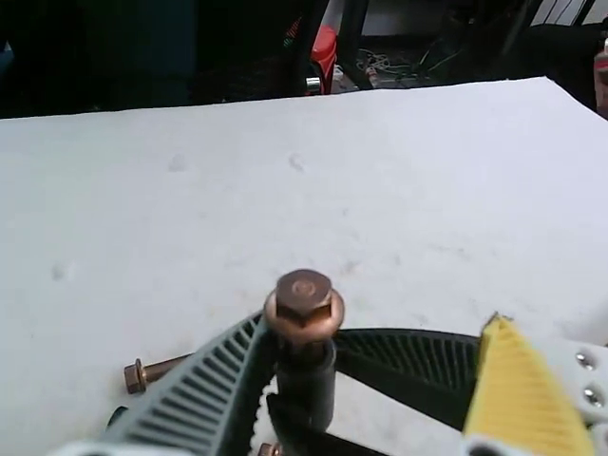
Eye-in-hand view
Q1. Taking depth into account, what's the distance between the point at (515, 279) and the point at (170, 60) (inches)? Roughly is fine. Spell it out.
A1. Twenty inches

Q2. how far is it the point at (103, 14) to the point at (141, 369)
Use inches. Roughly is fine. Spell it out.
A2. Eighteen inches

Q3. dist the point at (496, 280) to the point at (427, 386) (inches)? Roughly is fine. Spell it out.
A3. Nine inches

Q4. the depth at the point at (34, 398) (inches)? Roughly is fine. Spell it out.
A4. Ten inches

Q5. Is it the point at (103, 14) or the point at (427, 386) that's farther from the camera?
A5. The point at (103, 14)

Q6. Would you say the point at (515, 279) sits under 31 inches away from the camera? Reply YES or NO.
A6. YES

